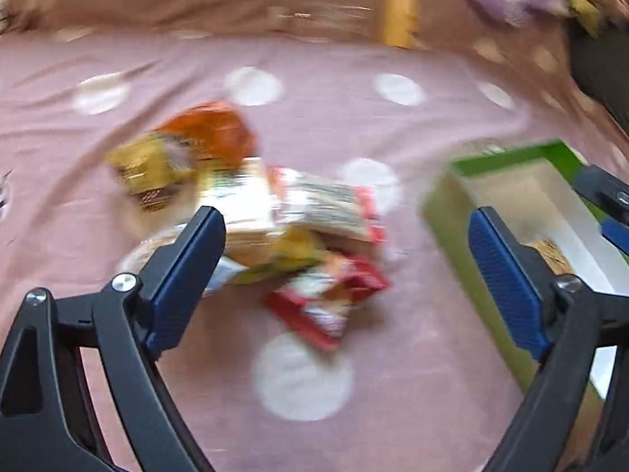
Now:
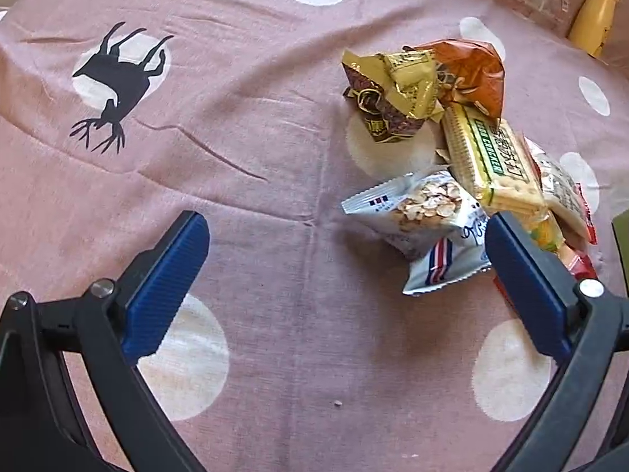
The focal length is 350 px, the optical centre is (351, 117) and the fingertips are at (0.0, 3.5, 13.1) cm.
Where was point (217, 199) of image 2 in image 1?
[49, 281]
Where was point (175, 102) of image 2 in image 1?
[16, 221]
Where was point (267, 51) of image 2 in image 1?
[67, 165]
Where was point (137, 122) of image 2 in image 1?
out of view
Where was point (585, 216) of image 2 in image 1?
[363, 219]
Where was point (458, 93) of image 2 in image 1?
[204, 152]
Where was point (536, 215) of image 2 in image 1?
[267, 239]
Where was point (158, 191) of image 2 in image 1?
[16, 284]
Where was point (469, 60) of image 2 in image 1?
[203, 122]
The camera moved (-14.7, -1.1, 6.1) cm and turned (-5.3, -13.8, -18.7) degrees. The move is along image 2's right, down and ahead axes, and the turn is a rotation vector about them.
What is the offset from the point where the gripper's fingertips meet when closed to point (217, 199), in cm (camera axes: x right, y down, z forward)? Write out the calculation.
Match in image 1: (49, 281)
Lens distortion: too large to triangulate
Estimated depth ≈ 18.5 cm
Right of the camera ≈ -7.6 cm
Down from the camera ≈ 4.7 cm
Offset = (right, down, depth) − fingertips = (-7.6, 4.7, 18.5) − (0.0, 3.5, 13.1) = (-7.6, 1.2, 5.4) cm
Is that point where the fingertips would close? no
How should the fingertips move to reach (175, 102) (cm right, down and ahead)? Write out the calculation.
Match in image 1: (16, 221)
Lens distortion: too large to triangulate
Estimated depth ≈ 20.8 cm
Right of the camera ≈ -11.4 cm
Down from the camera ≈ -1.0 cm
Offset = (right, down, depth) − fingertips = (-11.4, -1.0, 20.8) − (0.0, 3.5, 13.1) = (-11.4, -4.5, 7.7) cm
Is that point where the fingertips would close? no
